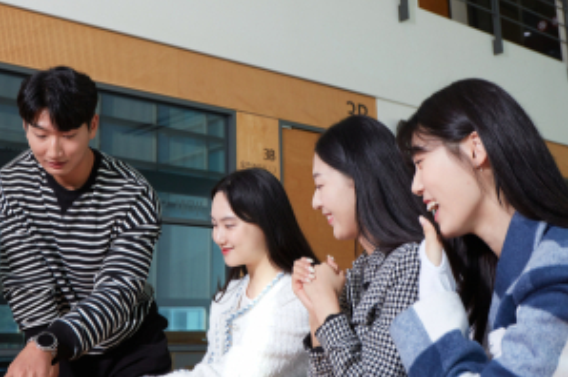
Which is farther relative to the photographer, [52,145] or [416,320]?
[52,145]

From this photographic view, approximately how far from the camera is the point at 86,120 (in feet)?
6.38

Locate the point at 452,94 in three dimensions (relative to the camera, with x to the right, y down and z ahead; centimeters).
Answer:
(26, -15, 119)

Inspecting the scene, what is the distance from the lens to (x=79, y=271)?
2.05m

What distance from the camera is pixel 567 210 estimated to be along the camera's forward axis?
108cm

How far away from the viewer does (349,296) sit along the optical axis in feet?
5.31

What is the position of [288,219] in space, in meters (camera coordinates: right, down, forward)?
(0.01, 0.08, 2.04)

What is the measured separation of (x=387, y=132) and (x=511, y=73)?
198 inches

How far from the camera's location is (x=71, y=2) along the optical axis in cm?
366

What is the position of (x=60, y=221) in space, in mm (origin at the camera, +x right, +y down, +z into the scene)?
(-610, 91, 2039)

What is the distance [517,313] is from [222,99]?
3.40 meters

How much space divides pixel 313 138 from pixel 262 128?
1.43 ft

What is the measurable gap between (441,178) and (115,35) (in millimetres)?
2970

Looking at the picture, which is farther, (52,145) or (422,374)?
(52,145)

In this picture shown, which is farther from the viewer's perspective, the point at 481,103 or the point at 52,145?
the point at 52,145

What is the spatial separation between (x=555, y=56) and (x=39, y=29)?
6.11m

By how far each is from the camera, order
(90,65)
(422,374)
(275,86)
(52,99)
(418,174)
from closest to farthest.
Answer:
(422,374)
(418,174)
(52,99)
(90,65)
(275,86)

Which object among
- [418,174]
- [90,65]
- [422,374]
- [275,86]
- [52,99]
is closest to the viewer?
[422,374]

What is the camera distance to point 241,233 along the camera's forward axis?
6.55 ft

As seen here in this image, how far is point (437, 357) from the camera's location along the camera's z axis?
40.5 inches

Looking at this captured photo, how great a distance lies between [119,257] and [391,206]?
778mm

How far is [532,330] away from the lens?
94 cm

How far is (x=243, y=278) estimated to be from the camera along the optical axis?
7.01ft
